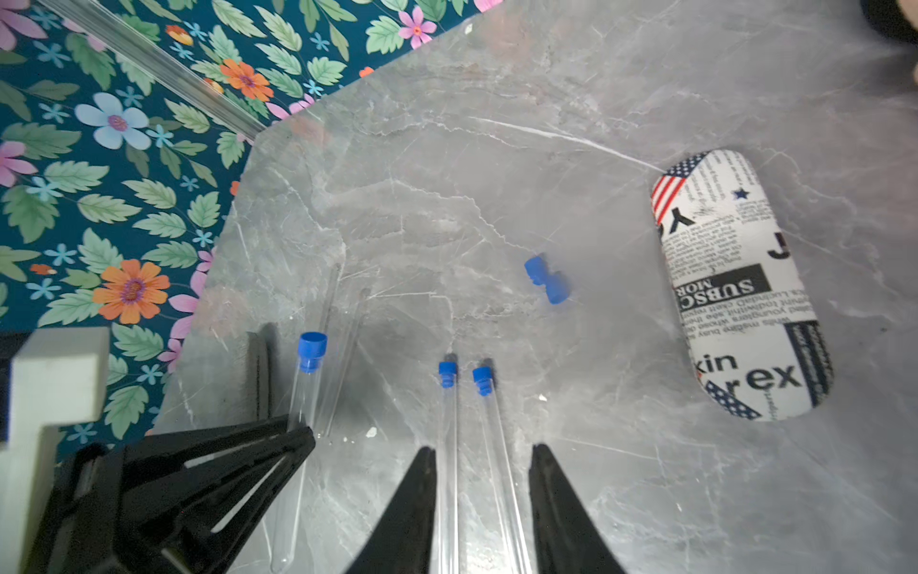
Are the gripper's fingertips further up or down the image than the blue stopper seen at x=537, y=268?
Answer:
Down
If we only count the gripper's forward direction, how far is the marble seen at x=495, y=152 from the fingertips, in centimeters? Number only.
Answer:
31.3
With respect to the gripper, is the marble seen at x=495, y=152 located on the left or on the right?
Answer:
right
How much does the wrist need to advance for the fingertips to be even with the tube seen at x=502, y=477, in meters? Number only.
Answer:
0.094
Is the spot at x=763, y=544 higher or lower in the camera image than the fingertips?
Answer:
Lower
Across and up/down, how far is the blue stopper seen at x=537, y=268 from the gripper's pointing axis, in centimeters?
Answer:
right: 5.2, down: 2.5
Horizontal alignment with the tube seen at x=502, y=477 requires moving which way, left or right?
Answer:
right
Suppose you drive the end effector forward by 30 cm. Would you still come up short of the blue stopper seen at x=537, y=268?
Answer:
Nope
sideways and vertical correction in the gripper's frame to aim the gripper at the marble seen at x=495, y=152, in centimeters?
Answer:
right: 2.2, up: 4.7
